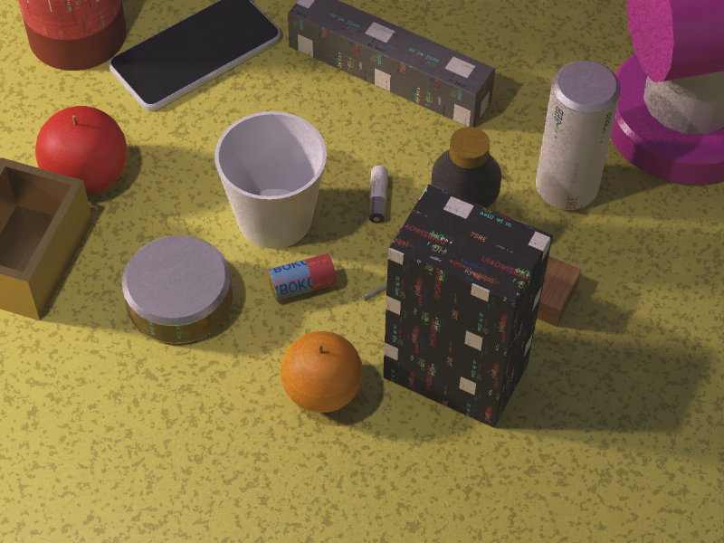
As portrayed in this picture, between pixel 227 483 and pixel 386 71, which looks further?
pixel 386 71

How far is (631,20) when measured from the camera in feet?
4.143

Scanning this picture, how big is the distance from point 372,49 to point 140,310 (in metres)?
0.316

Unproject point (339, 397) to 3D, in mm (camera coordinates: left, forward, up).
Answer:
(16, 1154, -94)

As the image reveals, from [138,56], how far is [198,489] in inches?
16.73

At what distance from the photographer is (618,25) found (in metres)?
1.413

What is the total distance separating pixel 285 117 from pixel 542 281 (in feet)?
0.872

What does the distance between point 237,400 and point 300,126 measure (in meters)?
0.225

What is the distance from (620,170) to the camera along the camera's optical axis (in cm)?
132.0

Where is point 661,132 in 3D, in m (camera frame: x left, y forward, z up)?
(-0.250, 1.299, 0.116)

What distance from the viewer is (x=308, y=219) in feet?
4.124

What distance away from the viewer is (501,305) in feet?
3.427

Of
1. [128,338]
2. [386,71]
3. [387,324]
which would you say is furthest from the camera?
[386,71]

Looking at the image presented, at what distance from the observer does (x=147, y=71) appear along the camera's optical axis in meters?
1.366

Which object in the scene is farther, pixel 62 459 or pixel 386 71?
pixel 386 71

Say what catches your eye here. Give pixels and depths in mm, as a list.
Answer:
- can (576,134): 1210 mm
- phone (194,52): 1380 mm

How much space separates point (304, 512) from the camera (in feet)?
3.743

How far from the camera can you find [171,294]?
120.4cm
